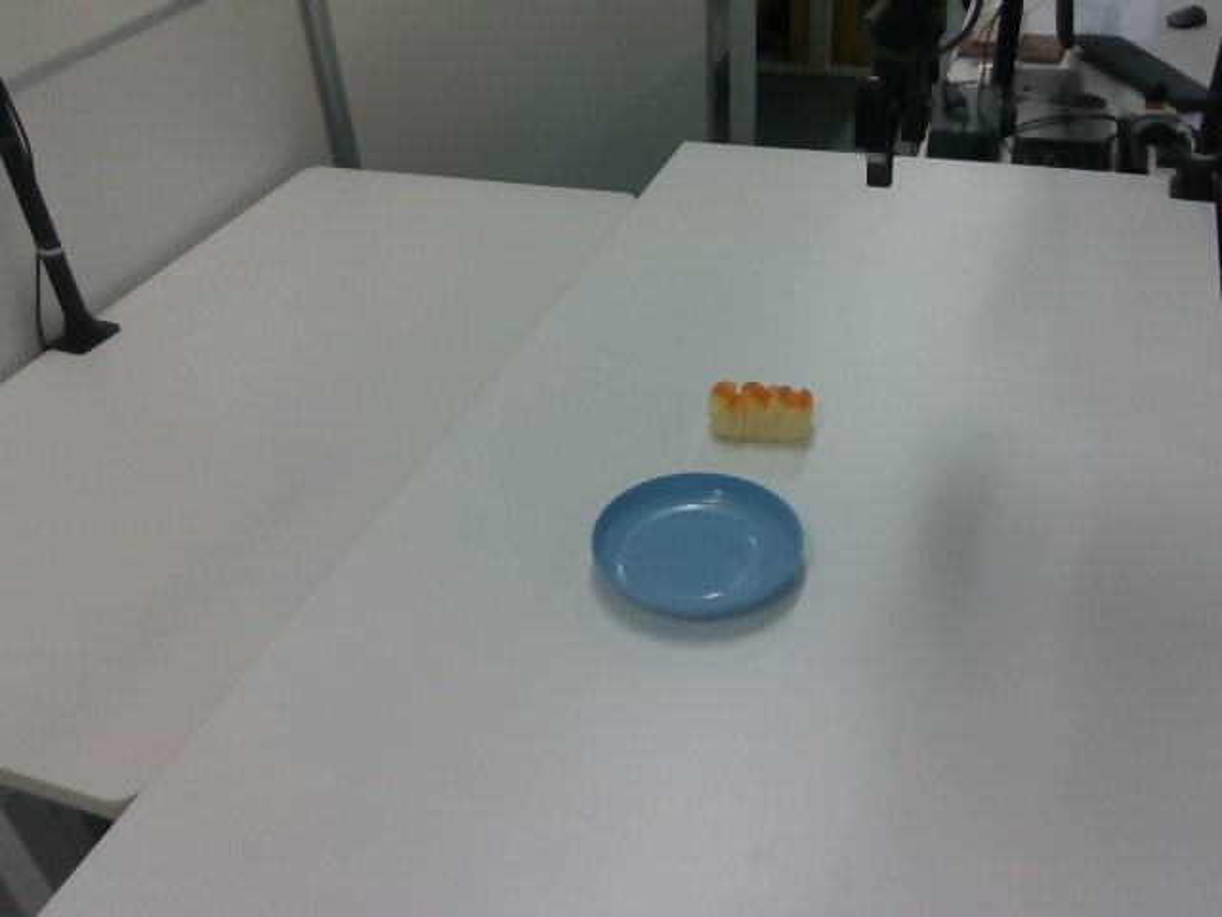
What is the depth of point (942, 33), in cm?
95.8
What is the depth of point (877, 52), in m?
0.96
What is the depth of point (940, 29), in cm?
95.4
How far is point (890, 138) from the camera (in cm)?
98.3
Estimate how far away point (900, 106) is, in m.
0.98
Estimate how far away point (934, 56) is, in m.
1.04
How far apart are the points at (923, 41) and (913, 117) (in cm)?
12.2
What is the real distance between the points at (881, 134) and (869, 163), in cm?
4.2
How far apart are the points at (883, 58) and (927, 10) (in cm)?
4.9
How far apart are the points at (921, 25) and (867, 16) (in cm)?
4.4
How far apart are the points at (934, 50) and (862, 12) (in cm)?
11.5
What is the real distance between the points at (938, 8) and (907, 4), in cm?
2.9
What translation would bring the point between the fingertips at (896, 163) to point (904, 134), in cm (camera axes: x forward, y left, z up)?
2.7, -1.4, 3.4
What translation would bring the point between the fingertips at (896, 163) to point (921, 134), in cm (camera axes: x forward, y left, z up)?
1.9, -2.8, 3.1
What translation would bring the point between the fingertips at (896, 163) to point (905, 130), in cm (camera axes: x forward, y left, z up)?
2.4, -1.5, 3.6
